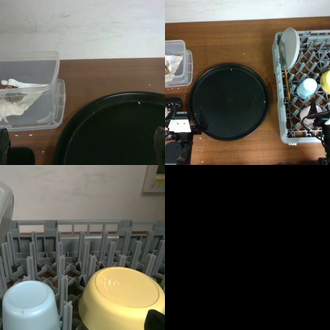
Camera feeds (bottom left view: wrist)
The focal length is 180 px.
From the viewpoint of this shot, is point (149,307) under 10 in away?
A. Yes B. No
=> A
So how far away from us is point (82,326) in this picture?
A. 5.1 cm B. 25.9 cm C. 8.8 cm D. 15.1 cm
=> B
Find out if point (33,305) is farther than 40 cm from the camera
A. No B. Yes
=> A
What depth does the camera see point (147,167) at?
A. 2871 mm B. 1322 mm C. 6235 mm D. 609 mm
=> D
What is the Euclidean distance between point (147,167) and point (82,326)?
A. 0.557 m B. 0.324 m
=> A
